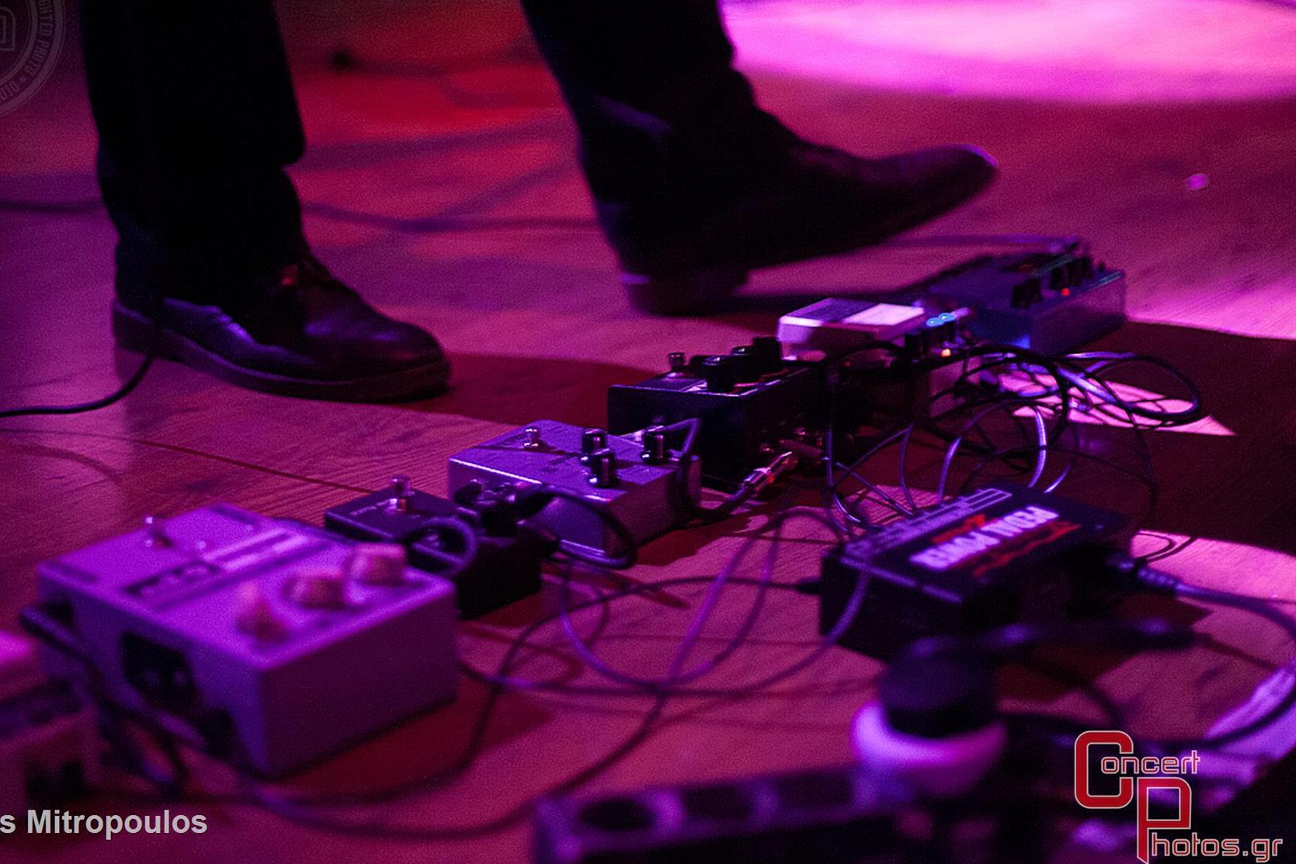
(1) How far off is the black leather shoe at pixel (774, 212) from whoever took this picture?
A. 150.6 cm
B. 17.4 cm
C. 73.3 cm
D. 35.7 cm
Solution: A
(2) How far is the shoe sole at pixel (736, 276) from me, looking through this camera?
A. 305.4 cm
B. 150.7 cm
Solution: B
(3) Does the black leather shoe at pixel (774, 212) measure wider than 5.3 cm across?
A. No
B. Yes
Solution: B
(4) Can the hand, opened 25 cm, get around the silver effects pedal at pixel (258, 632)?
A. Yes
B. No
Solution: A
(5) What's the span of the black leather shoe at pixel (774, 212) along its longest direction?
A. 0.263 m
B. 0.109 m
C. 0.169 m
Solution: A
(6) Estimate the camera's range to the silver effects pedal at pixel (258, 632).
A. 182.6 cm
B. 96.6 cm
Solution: B
